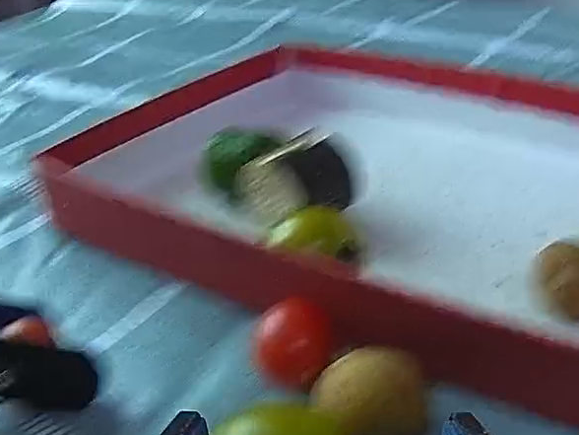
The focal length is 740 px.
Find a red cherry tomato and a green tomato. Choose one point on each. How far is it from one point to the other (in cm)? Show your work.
Red cherry tomato: at (291, 341), depth ~ 20.9 cm
Green tomato: at (319, 230), depth ~ 23.4 cm
Offset in the image plane ~ 3.3 cm
Depth offset = 23.4 - 20.9 = 2.5 cm
Total distance = sqrt(offset in the image plane**2 + depth offset**2) = sqrt(3.3**2 + 2.5**2) = 4.1 cm
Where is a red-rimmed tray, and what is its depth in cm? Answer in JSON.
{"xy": [478, 168], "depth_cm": 33.7}
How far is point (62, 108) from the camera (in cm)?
44.0
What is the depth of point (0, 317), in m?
0.209
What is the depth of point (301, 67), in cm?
41.5
